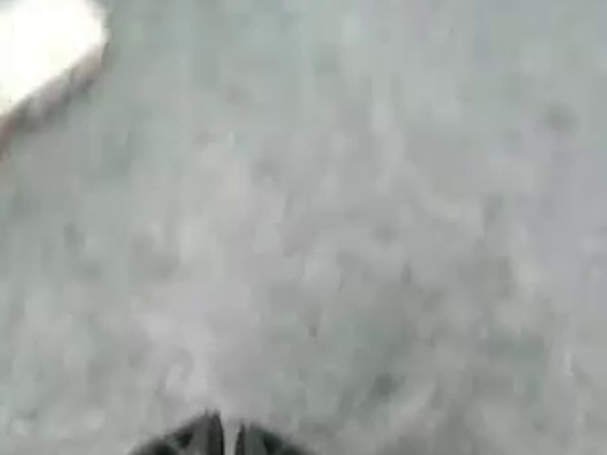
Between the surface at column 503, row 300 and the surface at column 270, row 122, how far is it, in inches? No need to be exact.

3 in

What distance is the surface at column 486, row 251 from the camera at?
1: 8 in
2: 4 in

1: 8 in

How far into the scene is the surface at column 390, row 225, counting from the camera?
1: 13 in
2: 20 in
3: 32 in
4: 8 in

4: 8 in

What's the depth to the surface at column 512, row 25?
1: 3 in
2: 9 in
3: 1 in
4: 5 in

2: 9 in

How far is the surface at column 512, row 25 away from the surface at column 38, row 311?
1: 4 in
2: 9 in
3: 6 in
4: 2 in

3: 6 in

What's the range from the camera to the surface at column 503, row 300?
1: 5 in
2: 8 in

2: 8 in

